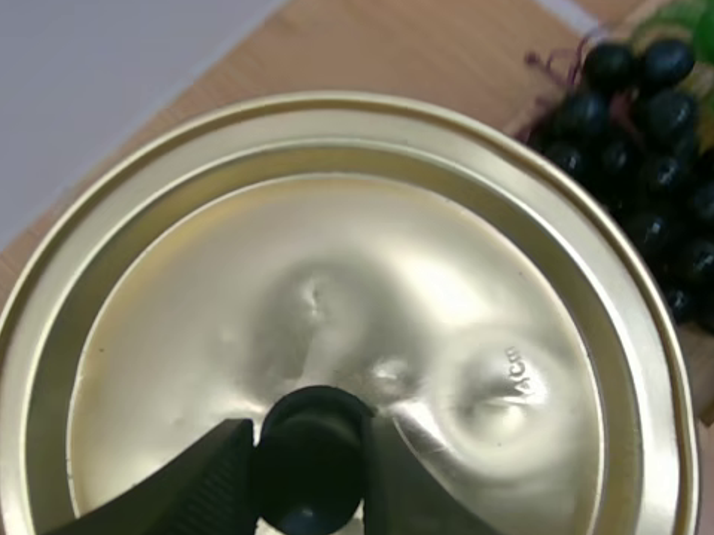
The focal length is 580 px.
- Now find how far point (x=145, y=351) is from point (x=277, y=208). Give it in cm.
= 5.2
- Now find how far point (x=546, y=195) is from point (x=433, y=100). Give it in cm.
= 18.9
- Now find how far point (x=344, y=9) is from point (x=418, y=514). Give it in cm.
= 30.9
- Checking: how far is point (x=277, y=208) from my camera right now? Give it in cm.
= 14.6
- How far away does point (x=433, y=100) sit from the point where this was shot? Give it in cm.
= 30.7
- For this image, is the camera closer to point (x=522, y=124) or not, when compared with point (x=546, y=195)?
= no
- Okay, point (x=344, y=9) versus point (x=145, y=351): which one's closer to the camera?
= point (x=145, y=351)
